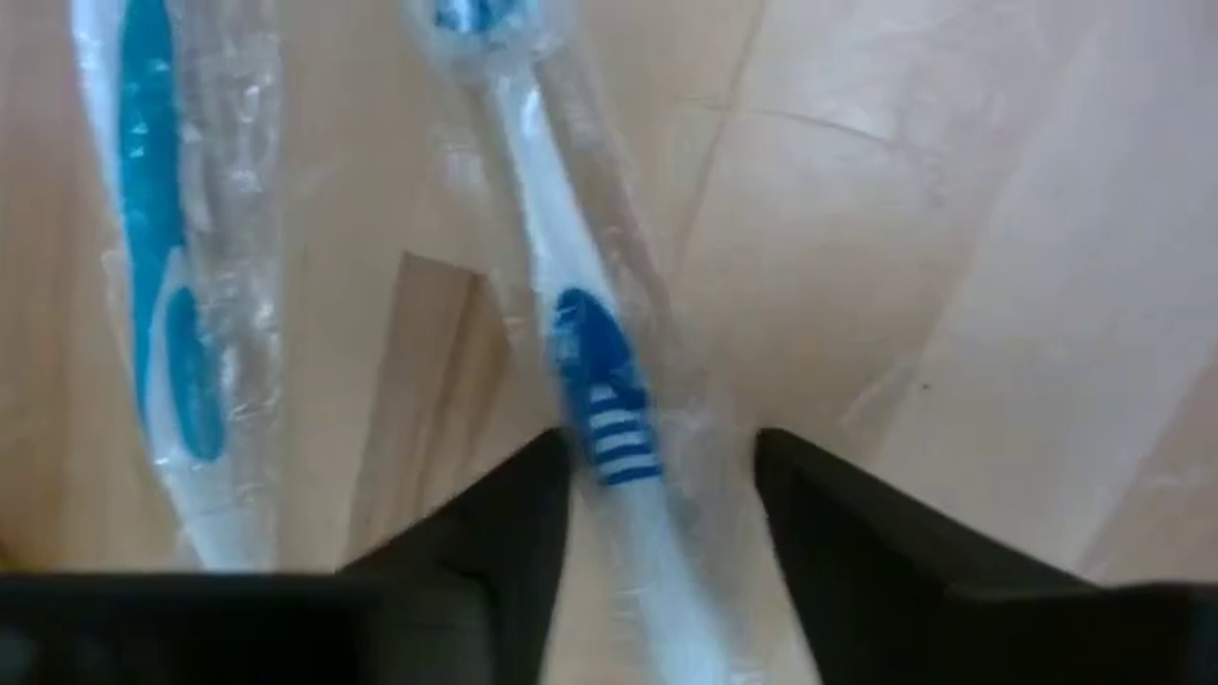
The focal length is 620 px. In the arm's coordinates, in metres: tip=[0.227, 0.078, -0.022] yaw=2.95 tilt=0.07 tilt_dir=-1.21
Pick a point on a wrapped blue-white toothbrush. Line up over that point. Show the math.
Wrapped blue-white toothbrush: at (579, 362)
Where the gripper would land: (672, 452)
Error right in the image ≈ -0.016 m
Error up in the image ≈ 0.018 m
Image right, in the arm's axes = (cos(yaw), sin(yaw)) = (cos(2.95), sin(2.95)) = (-0.982, 0.190)
Image up, in the arm's axes = (-sin(yaw), cos(yaw)) = (-0.190, -0.982)
Move = error right × image right + error up × image up = -0.016 × (-0.982, 0.190) + 0.018 × (-0.190, -0.982) = (0.012, -0.021) m
Goal = tip + move = (0.227, 0.078) + (0.012, -0.021) = (0.239, 0.057) m
Length of the move = √(0.012² + (-0.021)²) = 0.024 m
Already lined up (within 0.02 m)? 0.024 ≥ 0.02, so no
